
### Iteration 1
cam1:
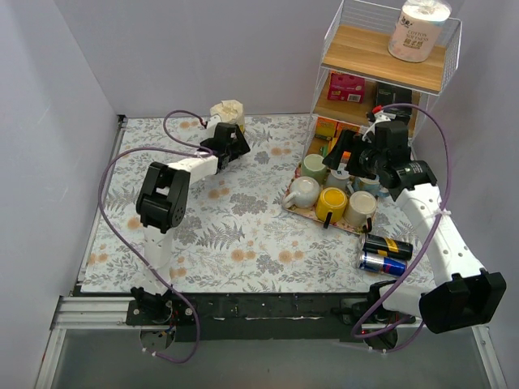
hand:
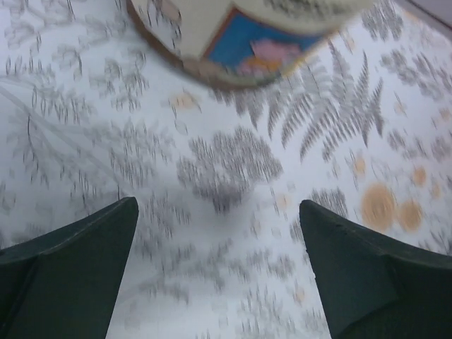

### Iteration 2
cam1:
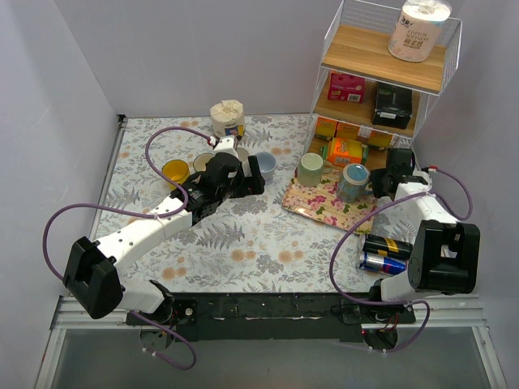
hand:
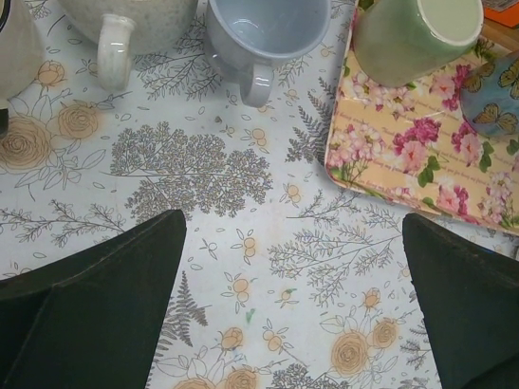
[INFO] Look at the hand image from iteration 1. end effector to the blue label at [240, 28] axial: 1.3 inches
